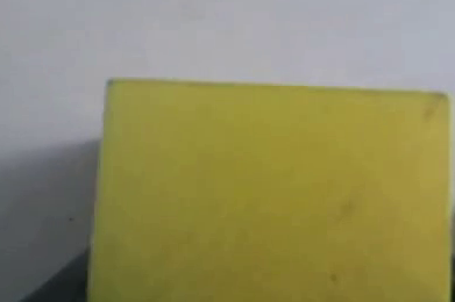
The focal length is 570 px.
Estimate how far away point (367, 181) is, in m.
0.086
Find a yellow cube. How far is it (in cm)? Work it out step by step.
Pixel: (268, 260)
Edges: (90, 258), (450, 271)
Apparent span = √((450 − 90)² + (271 − 258)²) = 360 px
Physical span ≈ 5.3 cm
Distance from the camera = focal length × physical span / apparent span = 570 × 5.3 / 360 = 8.4 cm
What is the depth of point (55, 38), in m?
0.241
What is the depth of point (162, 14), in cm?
25.1
